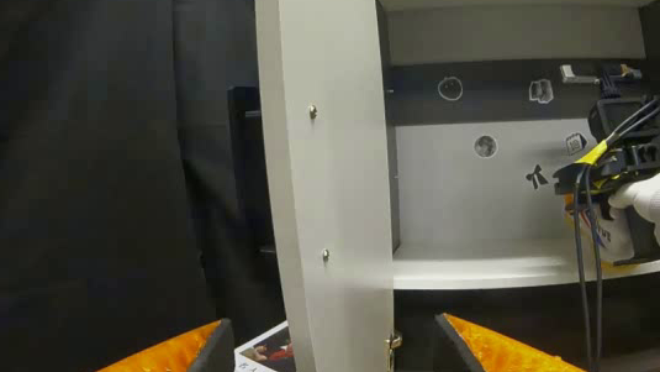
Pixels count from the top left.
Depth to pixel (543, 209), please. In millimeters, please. 567
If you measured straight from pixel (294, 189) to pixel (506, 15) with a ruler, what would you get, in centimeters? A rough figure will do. 53
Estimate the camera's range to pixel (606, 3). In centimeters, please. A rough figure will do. 44
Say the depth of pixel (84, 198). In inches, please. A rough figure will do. 26
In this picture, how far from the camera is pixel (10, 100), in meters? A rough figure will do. 0.50
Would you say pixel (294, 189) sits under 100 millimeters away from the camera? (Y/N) N
